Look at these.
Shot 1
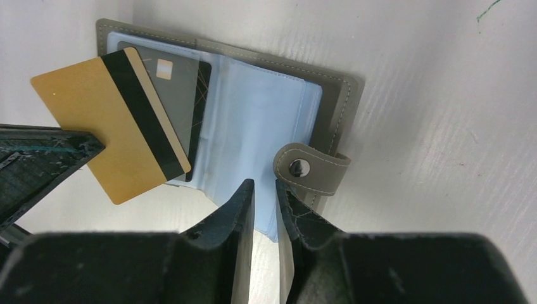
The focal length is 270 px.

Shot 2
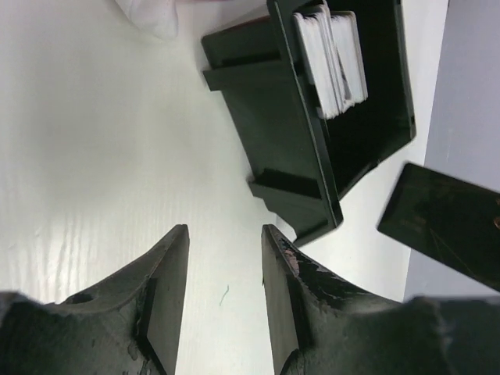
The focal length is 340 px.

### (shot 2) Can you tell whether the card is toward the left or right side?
Right

